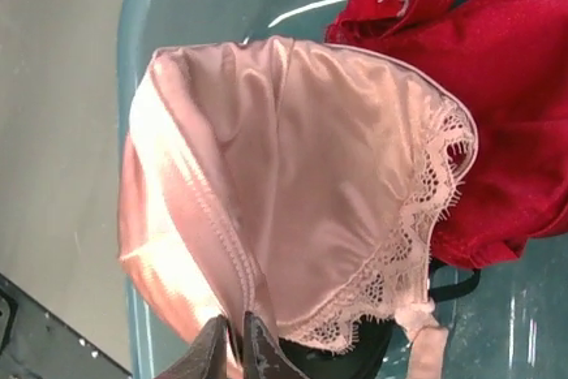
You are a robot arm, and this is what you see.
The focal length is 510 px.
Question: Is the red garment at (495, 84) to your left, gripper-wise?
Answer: no

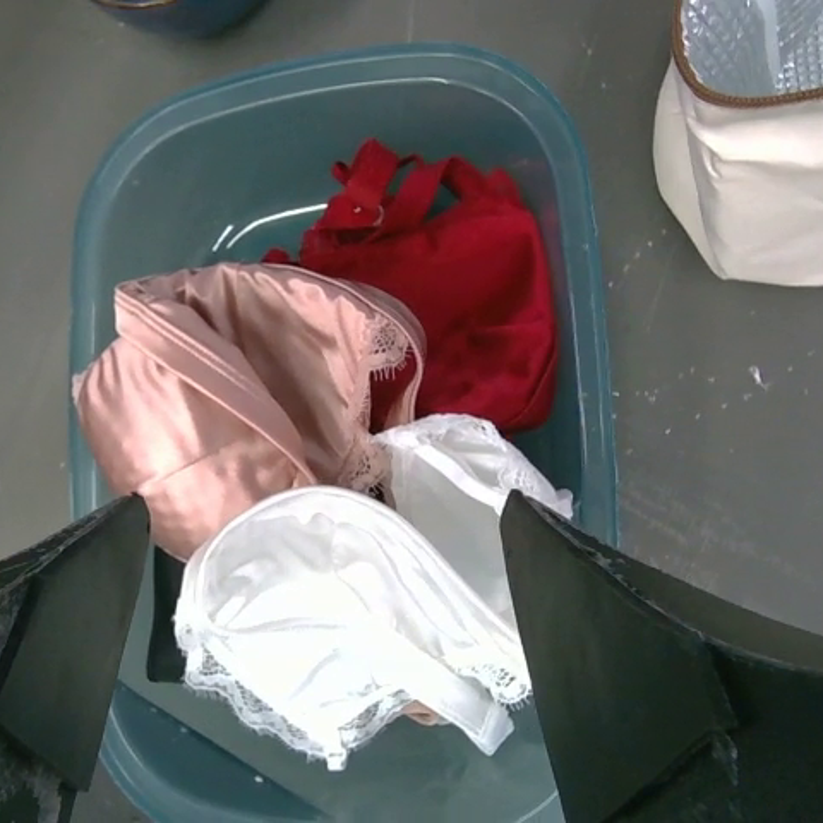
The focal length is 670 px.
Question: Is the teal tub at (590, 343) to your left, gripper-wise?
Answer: no

